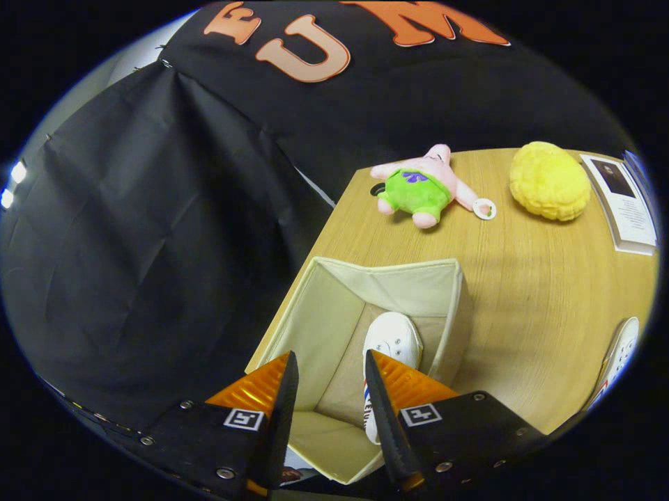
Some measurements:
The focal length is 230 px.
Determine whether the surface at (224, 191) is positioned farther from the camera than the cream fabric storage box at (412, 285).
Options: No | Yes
Yes
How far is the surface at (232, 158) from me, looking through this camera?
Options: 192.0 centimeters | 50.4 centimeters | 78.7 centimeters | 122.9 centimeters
78.7 centimeters
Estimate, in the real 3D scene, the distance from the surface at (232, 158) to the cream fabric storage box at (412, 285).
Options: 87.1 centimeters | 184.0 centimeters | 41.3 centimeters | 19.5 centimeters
87.1 centimeters
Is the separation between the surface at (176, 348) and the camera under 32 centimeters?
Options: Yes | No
No
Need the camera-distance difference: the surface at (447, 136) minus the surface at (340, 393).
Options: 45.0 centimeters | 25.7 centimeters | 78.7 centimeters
25.7 centimeters
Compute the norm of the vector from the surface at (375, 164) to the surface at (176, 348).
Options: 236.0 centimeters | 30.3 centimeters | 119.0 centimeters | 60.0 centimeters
119.0 centimeters
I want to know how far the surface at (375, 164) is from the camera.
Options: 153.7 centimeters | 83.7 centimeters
83.7 centimeters
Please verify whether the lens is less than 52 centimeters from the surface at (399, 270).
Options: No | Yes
Yes
